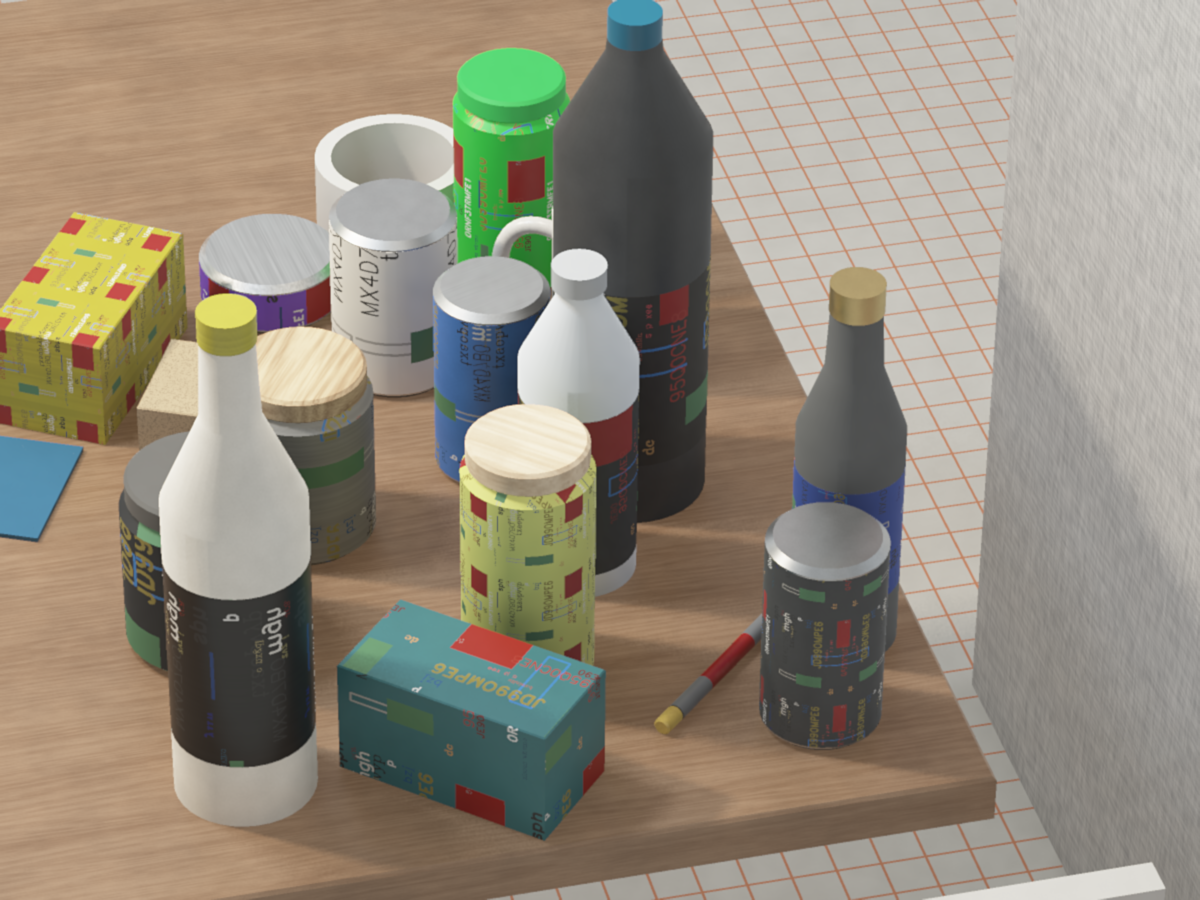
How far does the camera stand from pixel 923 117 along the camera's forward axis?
4.54 meters

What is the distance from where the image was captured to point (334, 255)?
9.530 ft

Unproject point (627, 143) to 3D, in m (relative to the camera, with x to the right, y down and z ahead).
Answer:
(0.015, -0.165, 2.706)

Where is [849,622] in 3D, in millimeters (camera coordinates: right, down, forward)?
(131, 90, 2630)

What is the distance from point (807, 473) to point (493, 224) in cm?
38.4

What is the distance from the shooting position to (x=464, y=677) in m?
2.62

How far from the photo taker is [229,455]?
250.9cm

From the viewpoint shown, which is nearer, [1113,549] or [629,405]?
[629,405]

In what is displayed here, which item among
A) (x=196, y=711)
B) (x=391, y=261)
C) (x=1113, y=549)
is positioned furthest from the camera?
(x=1113, y=549)

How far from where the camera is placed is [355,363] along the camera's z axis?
2.77m

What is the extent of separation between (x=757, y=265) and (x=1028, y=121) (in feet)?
2.73

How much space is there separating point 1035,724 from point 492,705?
46.61 inches

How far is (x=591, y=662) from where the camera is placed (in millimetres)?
2725

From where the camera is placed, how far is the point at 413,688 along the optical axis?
2.61m

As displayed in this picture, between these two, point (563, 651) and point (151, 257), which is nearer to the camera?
point (563, 651)

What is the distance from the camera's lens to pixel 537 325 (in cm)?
272.1

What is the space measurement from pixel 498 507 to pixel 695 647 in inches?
6.98
